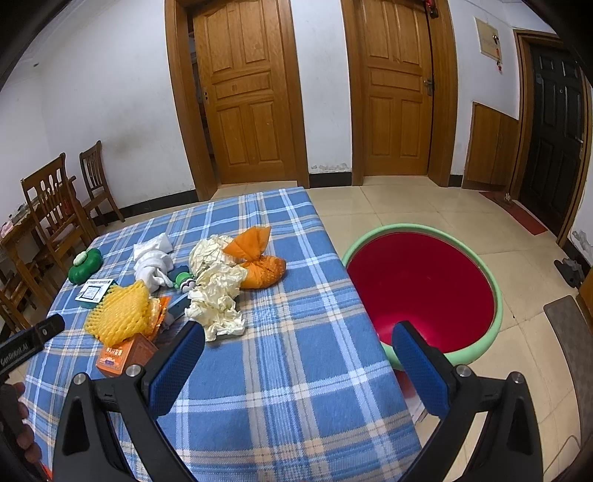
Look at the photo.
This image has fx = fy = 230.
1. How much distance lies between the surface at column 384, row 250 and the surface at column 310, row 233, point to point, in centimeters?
13.7
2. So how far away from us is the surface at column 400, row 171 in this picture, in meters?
1.938
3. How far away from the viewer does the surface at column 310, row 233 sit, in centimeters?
32.8
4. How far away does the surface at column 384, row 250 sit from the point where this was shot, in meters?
0.365
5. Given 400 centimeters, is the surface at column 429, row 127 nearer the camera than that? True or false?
True
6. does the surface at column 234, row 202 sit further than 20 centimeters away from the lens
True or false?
True
